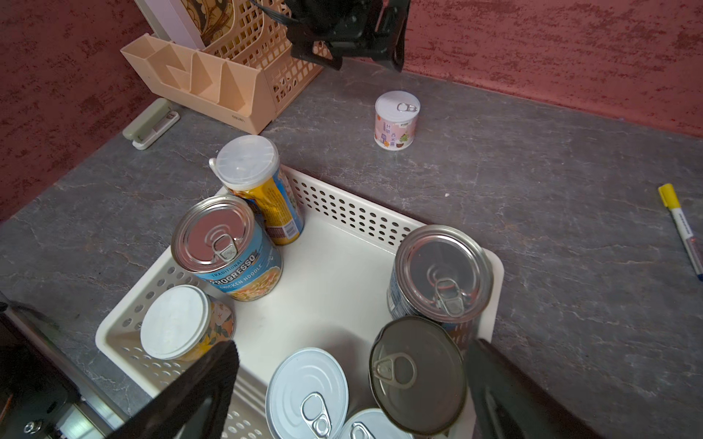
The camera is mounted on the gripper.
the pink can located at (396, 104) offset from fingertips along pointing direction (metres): 0.394
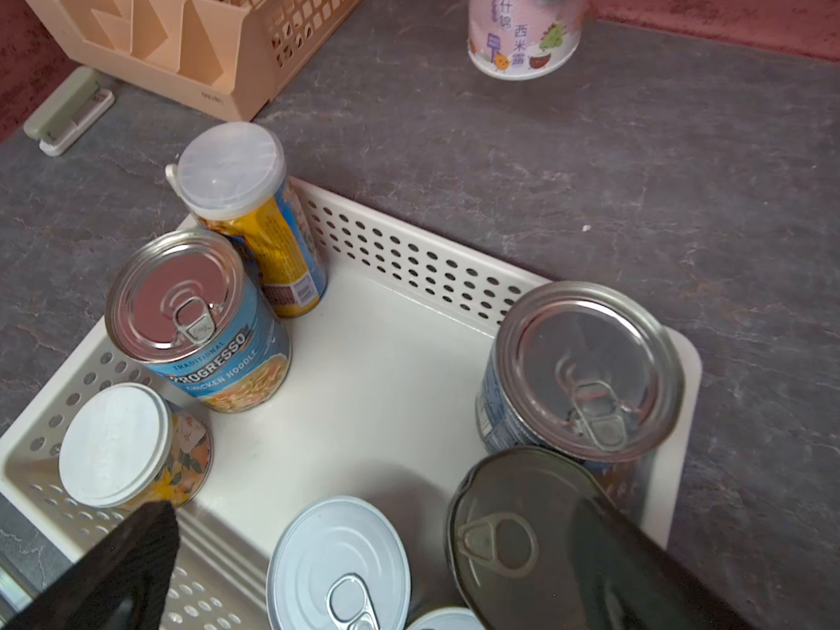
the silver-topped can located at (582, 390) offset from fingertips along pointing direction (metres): 0.102
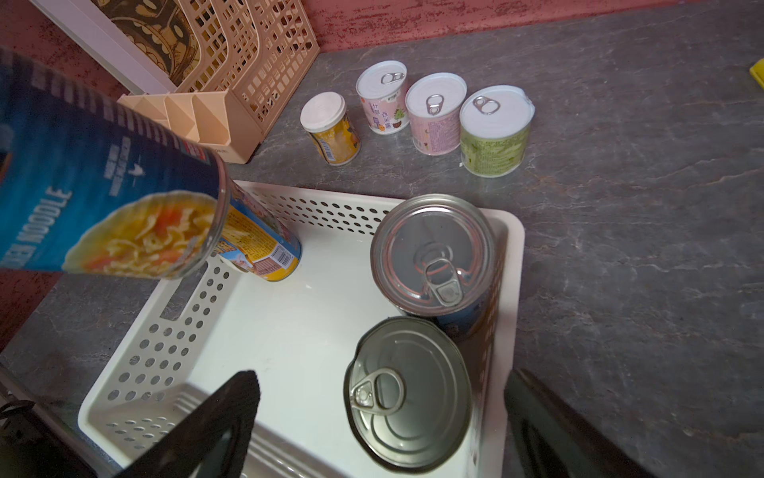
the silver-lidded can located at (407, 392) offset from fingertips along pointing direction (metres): 0.037
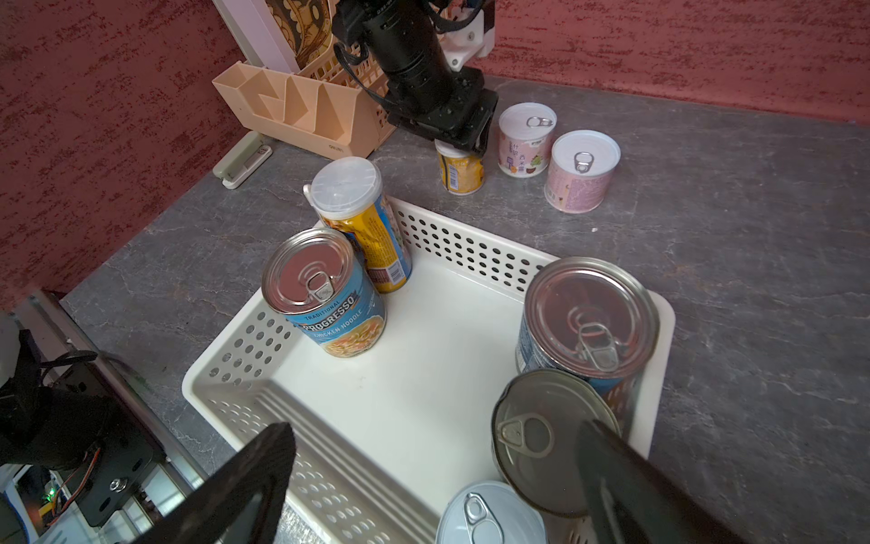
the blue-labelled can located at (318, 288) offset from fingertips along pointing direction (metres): 0.166
